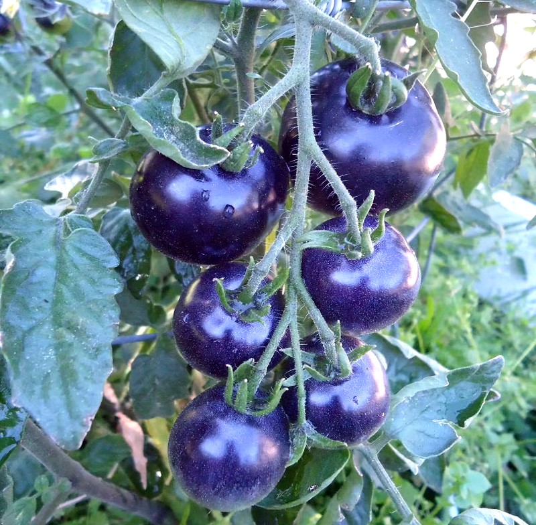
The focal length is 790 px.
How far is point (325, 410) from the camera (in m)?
0.25
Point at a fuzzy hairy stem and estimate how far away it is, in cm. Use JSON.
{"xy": [246, 57], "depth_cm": 27.4}
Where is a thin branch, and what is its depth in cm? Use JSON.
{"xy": [100, 173], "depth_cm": 24.8}
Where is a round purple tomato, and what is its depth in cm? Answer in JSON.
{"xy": [369, 142], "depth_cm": 24.2}
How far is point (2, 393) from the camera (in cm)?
24.1
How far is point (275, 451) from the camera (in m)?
0.24
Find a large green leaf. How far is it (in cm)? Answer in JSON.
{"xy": [163, 127], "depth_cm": 22.1}
